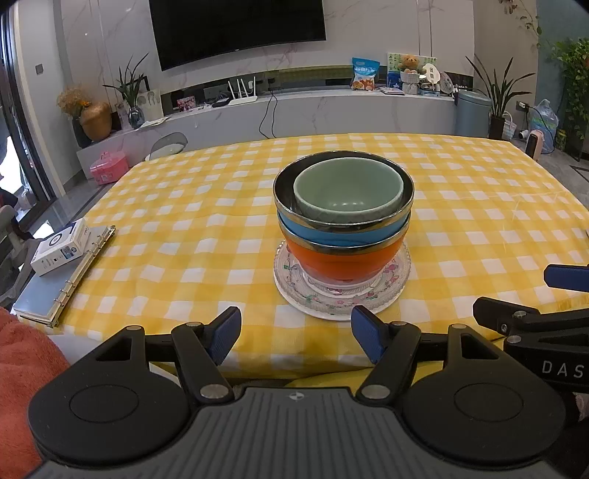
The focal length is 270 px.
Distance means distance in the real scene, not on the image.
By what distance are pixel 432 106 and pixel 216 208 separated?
1710 mm

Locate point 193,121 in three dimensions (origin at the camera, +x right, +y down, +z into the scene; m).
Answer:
(-0.681, -0.832, 1.627)

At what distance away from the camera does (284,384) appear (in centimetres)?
23.7

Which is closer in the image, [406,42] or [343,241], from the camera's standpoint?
[343,241]

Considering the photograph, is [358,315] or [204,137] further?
[204,137]

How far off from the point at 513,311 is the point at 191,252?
34.6 cm

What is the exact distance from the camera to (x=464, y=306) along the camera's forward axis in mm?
240

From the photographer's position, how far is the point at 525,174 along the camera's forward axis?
0.438 meters

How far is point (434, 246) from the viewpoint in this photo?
0.308 metres

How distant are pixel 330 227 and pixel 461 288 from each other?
6.94 inches

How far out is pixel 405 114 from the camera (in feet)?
5.067

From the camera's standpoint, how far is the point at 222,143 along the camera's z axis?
1.726 metres

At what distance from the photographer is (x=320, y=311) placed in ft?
0.818

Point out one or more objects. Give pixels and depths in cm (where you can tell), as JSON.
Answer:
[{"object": "patterned glass plate", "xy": [294, 283]}, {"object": "bowls", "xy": [343, 218], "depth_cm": 19.9}, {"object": "yellow checked table", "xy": [479, 206], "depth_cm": 36.0}]

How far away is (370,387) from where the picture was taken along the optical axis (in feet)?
0.199

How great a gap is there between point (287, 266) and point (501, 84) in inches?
90.04

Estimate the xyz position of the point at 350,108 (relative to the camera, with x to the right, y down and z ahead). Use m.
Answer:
(0.351, -0.868, 1.560)

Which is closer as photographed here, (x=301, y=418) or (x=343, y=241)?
(x=301, y=418)
